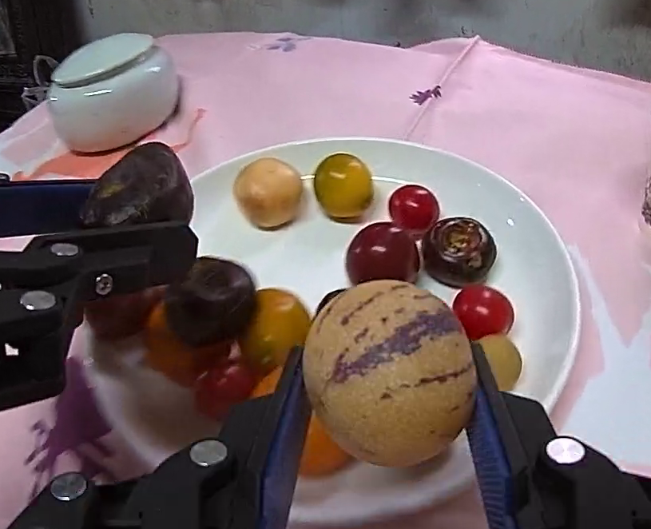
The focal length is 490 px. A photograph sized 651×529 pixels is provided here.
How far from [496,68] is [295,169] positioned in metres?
0.26

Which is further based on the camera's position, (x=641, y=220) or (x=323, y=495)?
(x=641, y=220)

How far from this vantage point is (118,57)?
395 mm

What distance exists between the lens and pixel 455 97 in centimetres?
40.1

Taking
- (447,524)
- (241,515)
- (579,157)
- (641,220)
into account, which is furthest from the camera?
(579,157)

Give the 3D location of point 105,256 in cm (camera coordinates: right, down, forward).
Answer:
(-5.8, -0.1, 12.0)

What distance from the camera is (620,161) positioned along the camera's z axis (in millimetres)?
321

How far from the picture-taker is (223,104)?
445mm

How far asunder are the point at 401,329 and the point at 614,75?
0.49m

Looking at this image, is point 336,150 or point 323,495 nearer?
point 323,495

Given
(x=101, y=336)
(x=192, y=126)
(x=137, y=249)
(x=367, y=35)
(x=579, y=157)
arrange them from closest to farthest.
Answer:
(x=137, y=249), (x=101, y=336), (x=579, y=157), (x=192, y=126), (x=367, y=35)

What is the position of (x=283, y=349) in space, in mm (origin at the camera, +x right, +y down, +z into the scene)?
(-19, 37, 214)

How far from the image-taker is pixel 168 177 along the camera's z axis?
0.15 m

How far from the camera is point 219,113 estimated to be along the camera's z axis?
0.43 metres

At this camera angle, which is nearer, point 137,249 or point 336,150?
point 137,249

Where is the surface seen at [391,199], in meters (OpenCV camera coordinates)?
(0.040, -0.039, 0.292)

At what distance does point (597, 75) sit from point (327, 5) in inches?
27.38

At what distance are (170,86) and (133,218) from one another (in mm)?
351

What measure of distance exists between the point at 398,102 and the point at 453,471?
326mm

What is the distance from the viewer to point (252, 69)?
1.639 ft

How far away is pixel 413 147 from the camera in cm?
32.0

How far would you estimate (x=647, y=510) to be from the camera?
0.06 m

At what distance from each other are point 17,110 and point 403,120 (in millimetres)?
1413
